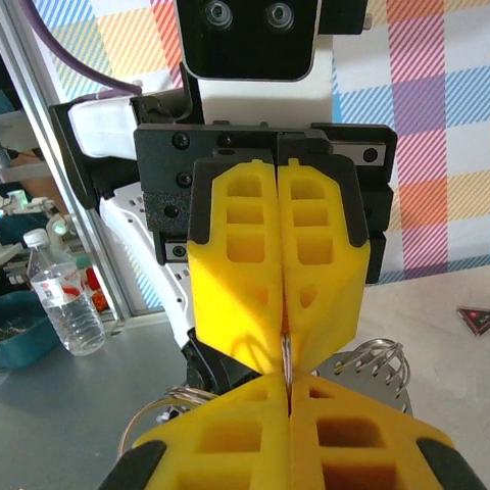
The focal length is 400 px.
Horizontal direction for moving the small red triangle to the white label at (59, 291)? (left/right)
left

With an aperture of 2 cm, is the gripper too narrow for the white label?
yep

